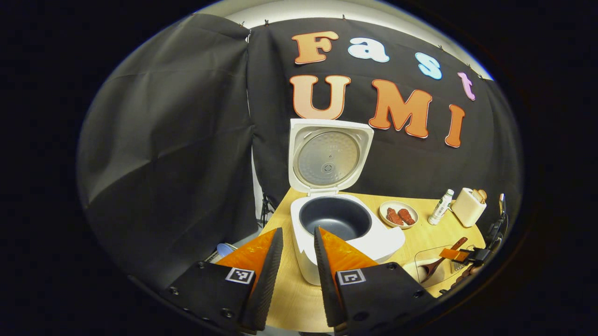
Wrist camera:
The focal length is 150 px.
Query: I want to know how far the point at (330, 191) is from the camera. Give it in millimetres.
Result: The scene depth at the point at (330, 191) is 489 millimetres.
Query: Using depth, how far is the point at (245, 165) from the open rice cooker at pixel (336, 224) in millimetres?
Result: The distance separating the point at (245, 165) and the open rice cooker at pixel (336, 224) is roughly 725 millimetres.
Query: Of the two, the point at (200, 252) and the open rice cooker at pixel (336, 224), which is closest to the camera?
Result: Between the point at (200, 252) and the open rice cooker at pixel (336, 224), the lens is nearest to the open rice cooker at pixel (336, 224).
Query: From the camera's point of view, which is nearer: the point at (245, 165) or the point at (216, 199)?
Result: In this photo, of the point at (245, 165) and the point at (216, 199), the one closer to the camera is the point at (216, 199).
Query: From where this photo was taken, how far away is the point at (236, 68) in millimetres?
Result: In this image, the depth of the point at (236, 68) is roughly 623 millimetres.
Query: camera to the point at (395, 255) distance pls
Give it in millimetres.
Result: Judging by eye, the point at (395, 255) is 346 millimetres from the camera.
